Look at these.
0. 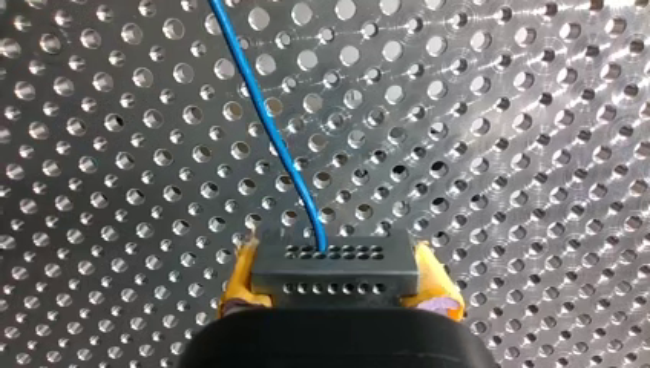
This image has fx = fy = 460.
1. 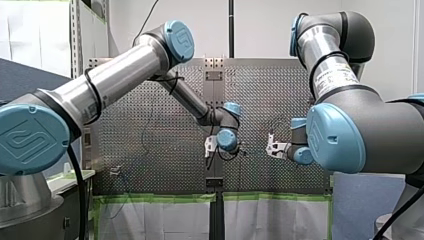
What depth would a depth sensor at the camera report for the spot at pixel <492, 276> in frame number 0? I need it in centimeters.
26.0 centimeters

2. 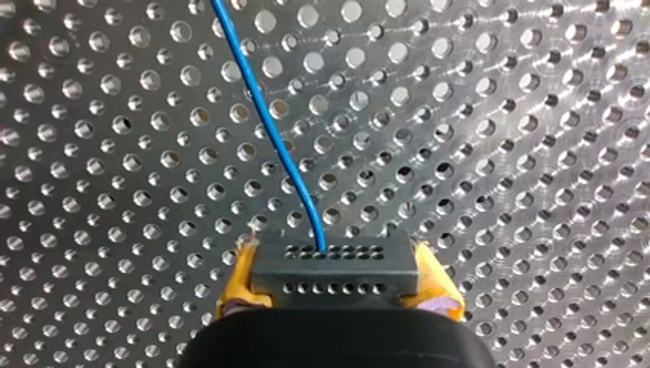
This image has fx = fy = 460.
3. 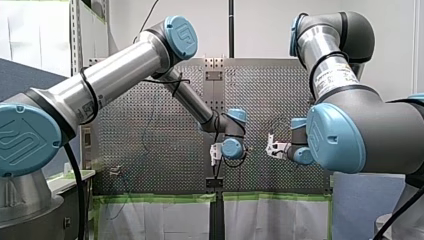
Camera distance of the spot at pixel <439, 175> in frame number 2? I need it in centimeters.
23.9 centimeters

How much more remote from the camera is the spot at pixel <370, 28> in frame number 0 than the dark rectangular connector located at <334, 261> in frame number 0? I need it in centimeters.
9.7 centimeters

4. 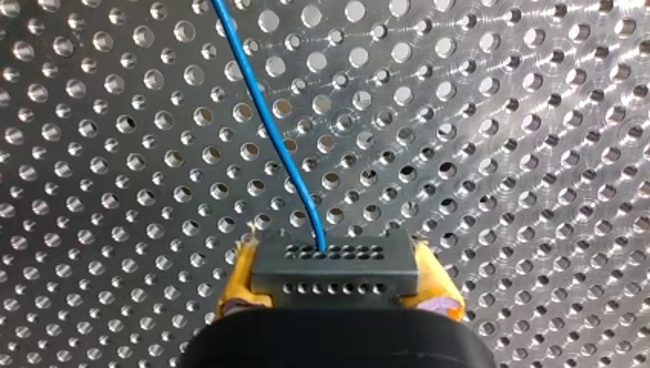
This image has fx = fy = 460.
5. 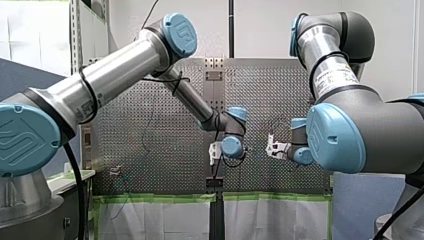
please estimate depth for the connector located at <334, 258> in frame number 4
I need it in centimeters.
12.1 centimeters

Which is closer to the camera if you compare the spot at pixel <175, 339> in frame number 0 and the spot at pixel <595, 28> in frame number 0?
the spot at pixel <595, 28> in frame number 0

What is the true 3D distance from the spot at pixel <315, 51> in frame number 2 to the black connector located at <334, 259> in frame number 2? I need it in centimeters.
13.4 centimeters

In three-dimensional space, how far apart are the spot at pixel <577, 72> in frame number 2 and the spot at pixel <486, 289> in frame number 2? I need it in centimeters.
12.2 centimeters

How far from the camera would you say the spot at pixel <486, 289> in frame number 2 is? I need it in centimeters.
26.3 centimeters

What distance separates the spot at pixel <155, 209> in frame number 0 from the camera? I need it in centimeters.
25.1 centimeters

